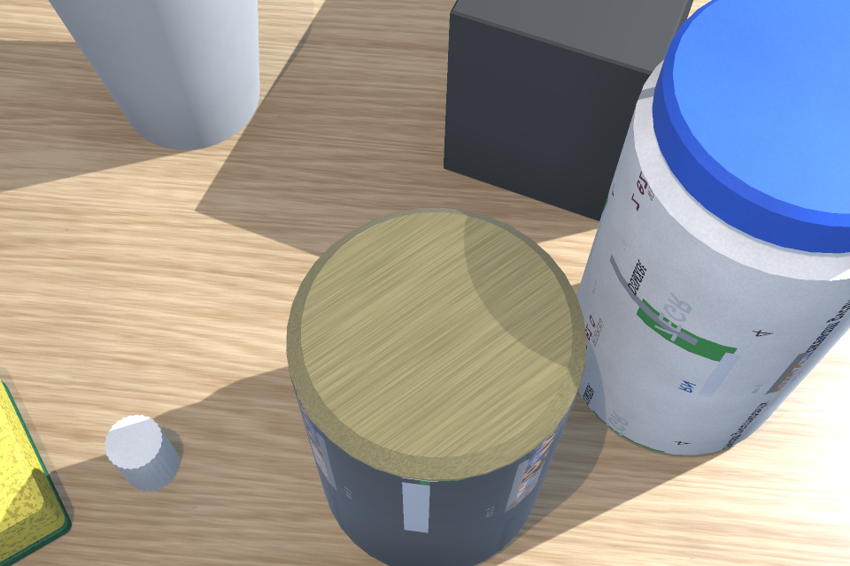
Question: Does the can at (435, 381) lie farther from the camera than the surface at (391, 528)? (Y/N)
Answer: N.

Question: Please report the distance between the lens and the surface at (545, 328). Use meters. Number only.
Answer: 0.235

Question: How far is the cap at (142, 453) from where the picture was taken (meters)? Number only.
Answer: 0.307

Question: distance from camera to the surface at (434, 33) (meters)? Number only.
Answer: 0.426

